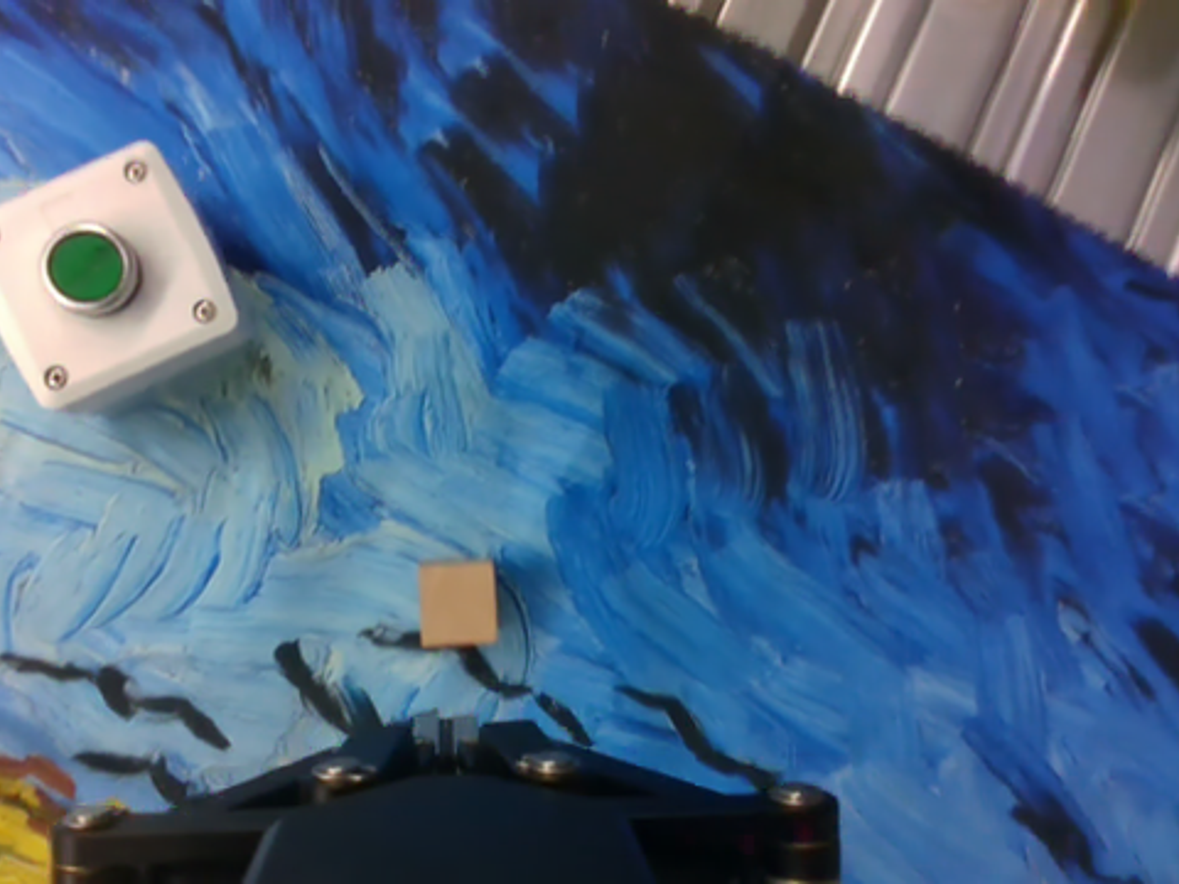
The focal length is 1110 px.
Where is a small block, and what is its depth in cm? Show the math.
Position in the image: (455, 580)
Edges: (456, 564), (460, 645)
Span in the image = √((460 − 456)² + (645 − 564)²) = 81 px
True span ≈ 3.0 cm
Distance = focal length × true span / span in the image = 1110 × 3.0 / 81 = 41.1 cm
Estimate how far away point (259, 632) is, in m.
0.431
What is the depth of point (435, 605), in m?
0.410
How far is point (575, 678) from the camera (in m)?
0.439
